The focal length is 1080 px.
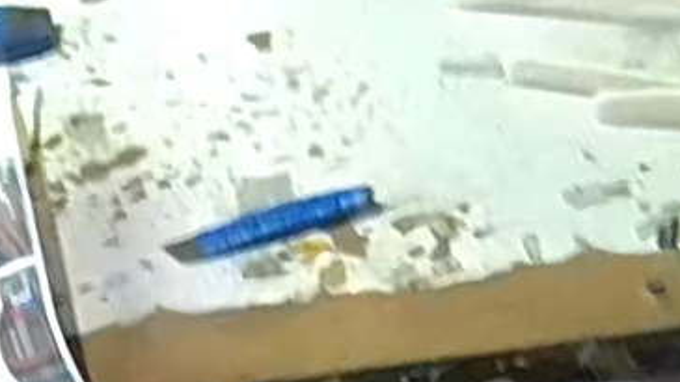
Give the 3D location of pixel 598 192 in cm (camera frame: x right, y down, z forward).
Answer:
(14.3, 0.1, 59.1)

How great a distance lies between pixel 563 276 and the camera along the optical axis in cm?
55.2

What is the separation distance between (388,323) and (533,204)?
0.371ft

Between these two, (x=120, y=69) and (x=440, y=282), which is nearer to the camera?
(x=440, y=282)

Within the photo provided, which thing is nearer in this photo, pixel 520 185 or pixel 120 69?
pixel 520 185

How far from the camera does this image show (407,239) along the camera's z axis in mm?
580

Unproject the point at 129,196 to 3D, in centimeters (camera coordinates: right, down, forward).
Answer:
(-12.3, 0.3, 63.0)

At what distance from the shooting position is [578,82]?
65.9cm

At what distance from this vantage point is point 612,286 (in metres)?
0.55

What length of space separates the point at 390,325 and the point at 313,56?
0.765 feet

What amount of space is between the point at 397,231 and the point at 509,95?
0.13 m

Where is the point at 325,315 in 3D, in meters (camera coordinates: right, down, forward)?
(-0.007, 0.063, 0.541)

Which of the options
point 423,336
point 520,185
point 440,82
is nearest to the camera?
point 423,336

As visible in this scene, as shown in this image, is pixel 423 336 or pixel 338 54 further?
pixel 338 54

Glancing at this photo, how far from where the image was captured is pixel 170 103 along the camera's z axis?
2.263 ft

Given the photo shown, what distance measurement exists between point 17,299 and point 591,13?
0.42m

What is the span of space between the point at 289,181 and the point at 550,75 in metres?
0.18

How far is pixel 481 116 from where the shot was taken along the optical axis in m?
0.65

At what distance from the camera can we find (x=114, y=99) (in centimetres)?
70.1

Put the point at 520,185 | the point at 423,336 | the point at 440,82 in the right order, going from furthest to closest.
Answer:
the point at 440,82
the point at 520,185
the point at 423,336

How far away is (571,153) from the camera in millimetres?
616

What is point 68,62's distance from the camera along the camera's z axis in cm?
73.0

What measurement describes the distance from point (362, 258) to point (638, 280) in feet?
0.47
